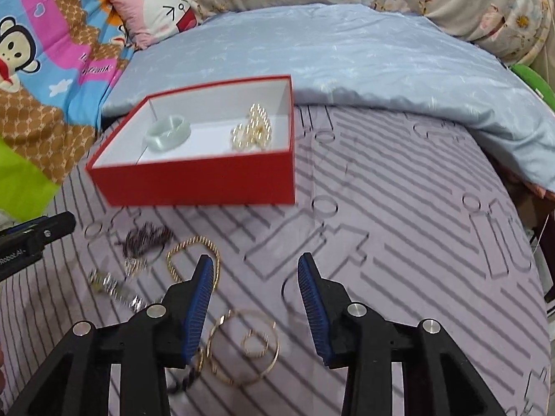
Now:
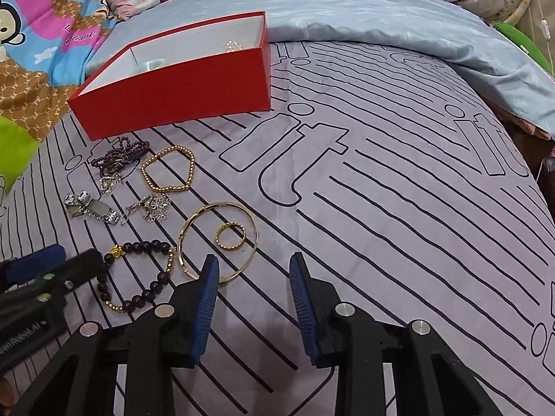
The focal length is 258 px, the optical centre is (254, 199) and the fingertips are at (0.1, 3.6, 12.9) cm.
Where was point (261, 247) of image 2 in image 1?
[282, 357]
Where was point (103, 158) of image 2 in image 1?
[125, 237]
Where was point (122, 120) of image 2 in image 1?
[143, 196]
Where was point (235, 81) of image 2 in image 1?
[262, 178]
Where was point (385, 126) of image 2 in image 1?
[403, 228]
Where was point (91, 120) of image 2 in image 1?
[111, 189]
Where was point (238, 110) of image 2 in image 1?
[262, 201]
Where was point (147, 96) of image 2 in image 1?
[171, 181]
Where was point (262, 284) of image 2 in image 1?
[282, 387]
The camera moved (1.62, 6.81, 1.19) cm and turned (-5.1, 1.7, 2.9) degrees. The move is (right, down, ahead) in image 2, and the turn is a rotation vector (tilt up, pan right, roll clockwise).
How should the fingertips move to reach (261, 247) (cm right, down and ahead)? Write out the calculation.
Same point in image 1: (282, 357)
Lens distortion: too large to triangulate
Estimated depth ~ 16.0 cm
Right of the camera = (x - centre x) * depth / focal length = (261 - 254) * 16.0 / 258 = 0.4 cm
Down from the camera = (y - centre y) * depth / focal length = (247 - 199) * 16.0 / 258 = 3.0 cm
Offset = (right, down, depth) - fingertips = (0.4, 3.0, 16.0) - (0.1, 3.6, 12.9) = (0.3, -0.6, 3.1) cm
Is that point where the fingertips would close? no
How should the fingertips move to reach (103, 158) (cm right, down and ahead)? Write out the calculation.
Same point in image 1: (125, 237)
Lens distortion: too large to triangulate
Estimated depth ~ 21.7 cm
Right of the camera ~ -14.7 cm
Down from the camera ~ -3.9 cm
Offset = (right, down, depth) - fingertips = (-14.7, -3.9, 21.7) - (0.1, 3.6, 12.9) = (-14.8, -7.5, 8.8) cm
Is that point where the fingertips would close? no
